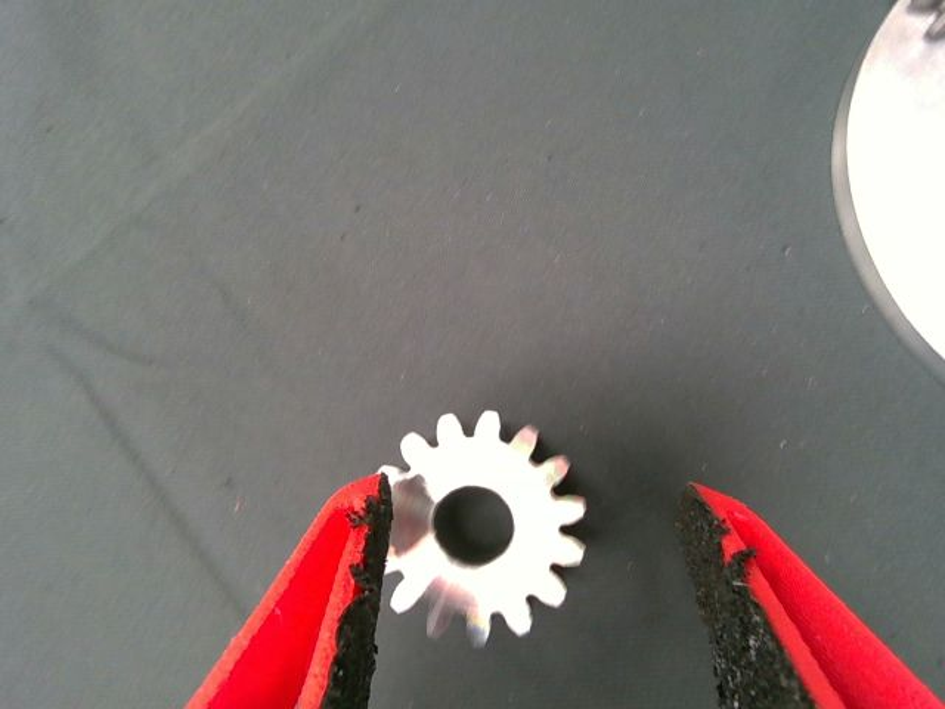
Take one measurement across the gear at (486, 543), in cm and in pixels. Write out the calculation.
Physical size: about 4.4 cm
Edges: (482, 414), (489, 631)
Size in pixels = sqrt((489 - 482)^2 + (631 - 414)^2) = 217 px
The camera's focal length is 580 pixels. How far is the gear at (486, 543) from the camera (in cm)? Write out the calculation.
Depth = focal length * physical size / size in pixels = 580 * 4.4 / 217 = 11.8 cm
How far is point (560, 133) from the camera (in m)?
0.143
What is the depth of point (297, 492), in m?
0.136
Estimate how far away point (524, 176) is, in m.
0.143
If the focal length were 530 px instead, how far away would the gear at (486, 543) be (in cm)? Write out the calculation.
Depth = focal length * physical size / size in pixels = 530 * 4.4 / 217 = 10.7 cm
